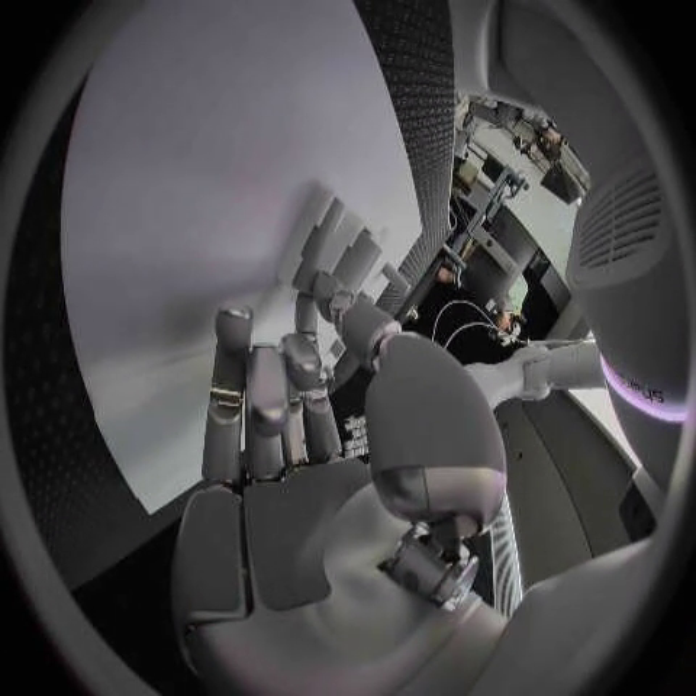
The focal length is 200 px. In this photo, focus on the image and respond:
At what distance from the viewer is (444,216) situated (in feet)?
1.29

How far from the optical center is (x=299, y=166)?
0.08m

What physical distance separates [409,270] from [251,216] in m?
0.42

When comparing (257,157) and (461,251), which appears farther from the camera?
(461,251)

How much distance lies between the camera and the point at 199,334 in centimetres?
9.4

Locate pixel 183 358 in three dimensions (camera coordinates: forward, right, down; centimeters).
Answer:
(9.2, -9.4, 0.6)

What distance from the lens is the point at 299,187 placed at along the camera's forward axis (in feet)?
0.29

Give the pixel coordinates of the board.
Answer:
(189,190)

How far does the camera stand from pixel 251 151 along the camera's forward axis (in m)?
0.06

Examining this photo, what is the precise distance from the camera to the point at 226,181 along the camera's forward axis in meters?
0.06

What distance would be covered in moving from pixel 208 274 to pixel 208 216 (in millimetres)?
24

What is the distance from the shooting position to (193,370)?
103 mm

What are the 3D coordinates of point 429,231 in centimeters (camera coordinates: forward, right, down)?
(36.6, 18.8, -19.8)

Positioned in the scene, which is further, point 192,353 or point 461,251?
point 461,251

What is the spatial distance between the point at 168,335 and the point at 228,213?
58mm

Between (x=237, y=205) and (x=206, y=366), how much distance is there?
0.09 meters

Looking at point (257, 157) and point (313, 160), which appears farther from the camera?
point (313, 160)

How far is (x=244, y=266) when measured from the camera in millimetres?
94
